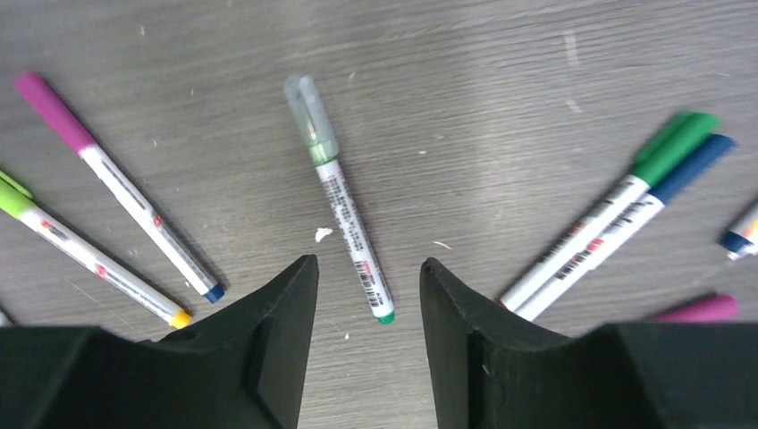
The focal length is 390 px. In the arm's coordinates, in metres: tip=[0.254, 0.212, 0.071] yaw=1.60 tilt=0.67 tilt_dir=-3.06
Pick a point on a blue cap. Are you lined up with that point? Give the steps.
Blue cap: pixel (717, 145)
Spot straight below the gripper: (372, 230)
Offset right in the image ≈ 0.167 m
Offset up in the image ≈ 0.045 m
Image right, in the arm's axes = (cos(yaw), sin(yaw)) = (cos(1.60), sin(1.60)) = (-0.029, 1.000)
Image up, in the arm's axes = (-sin(yaw), cos(yaw)) = (-1.000, -0.029)
Move = offset right · image right + offset up · image up = 0.167 · (-0.029, 1.000) + 0.045 · (-1.000, -0.029) = (-0.050, 0.166) m
New position = tip + move = (0.254, 0.212) + (-0.050, 0.166) = (0.204, 0.378) m
Length of the move = √((-0.050)² + 0.166²) = 0.173 m
Lined up (within 0.02 m)? 0.173 ≥ 0.02, so no
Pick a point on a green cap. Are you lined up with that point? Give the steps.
Green cap: pixel (687, 136)
Spot straight below the gripper: (372, 230)
Offset right in the image ≈ 0.152 m
Offset up in the image ≈ 0.050 m
Image right, in the arm's axes = (cos(yaw), sin(yaw)) = (cos(1.60), sin(1.60)) = (-0.029, 1.000)
Image up, in the arm's axes = (-sin(yaw), cos(yaw)) = (-1.000, -0.029)
Move = offset right · image right + offset up · image up = 0.152 · (-0.029, 1.000) + 0.050 · (-1.000, -0.029) = (-0.054, 0.151) m
New position = tip + move = (0.254, 0.212) + (-0.054, 0.151) = (0.200, 0.363) m
Length of the move = √((-0.054)² + 0.151²) = 0.160 m
Lined up (within 0.02 m)? 0.160 ≥ 0.02, so no
